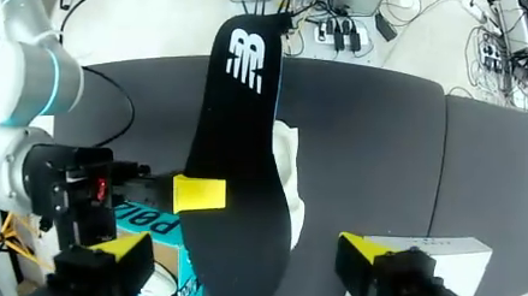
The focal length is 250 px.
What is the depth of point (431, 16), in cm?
107.5
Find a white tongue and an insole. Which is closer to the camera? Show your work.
White tongue: at (283, 136), depth ≈ 49.3 cm
Insole: at (238, 243), depth ≈ 19.2 cm
Compare the depths: 19.2 < 49.3
Closer to the camera: insole
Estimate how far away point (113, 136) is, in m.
0.66
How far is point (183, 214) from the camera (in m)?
0.20
